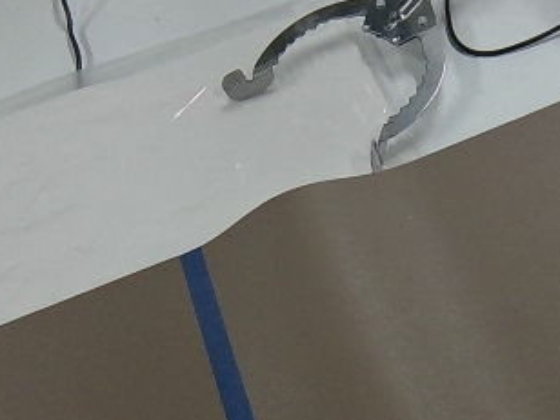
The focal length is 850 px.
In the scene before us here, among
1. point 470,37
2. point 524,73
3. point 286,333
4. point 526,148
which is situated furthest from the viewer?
point 470,37

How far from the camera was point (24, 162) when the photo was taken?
0.59 m

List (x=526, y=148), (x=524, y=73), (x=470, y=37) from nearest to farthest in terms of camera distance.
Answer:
(x=526, y=148), (x=524, y=73), (x=470, y=37)

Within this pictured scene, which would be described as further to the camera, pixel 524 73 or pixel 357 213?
pixel 524 73

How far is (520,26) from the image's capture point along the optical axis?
56.3cm

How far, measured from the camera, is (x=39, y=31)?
692 millimetres

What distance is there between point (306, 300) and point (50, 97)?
36.3 centimetres

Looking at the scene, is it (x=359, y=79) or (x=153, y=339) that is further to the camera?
(x=359, y=79)

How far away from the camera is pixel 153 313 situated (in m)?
0.35

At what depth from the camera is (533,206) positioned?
33.6cm

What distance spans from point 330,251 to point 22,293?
0.24 m

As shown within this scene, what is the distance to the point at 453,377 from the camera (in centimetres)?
29.8

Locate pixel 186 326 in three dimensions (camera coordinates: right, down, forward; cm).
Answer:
(-3.8, 4.7, 34.5)

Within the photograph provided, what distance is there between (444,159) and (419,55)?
0.21m

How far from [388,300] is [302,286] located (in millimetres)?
36

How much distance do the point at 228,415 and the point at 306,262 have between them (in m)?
0.07

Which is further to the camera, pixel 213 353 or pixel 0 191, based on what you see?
pixel 0 191

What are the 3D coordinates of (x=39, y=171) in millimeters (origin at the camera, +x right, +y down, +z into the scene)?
(-156, -24, 583)

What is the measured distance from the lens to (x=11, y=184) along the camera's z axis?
0.58 m

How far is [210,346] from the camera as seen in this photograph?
1.100 feet

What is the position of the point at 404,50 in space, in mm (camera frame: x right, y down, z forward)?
(83, -106, 570)

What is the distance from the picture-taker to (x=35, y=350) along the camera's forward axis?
1.178 ft

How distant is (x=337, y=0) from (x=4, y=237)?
0.28 m
